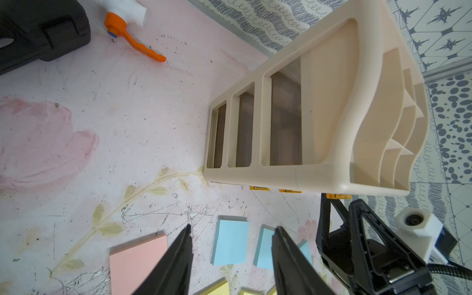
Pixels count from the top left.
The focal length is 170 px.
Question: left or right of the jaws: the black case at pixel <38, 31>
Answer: Left

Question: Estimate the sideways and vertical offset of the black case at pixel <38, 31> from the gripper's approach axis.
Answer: Left: 21.3 cm / up: 10.9 cm

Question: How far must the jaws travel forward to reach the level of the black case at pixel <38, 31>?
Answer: 15.1 cm

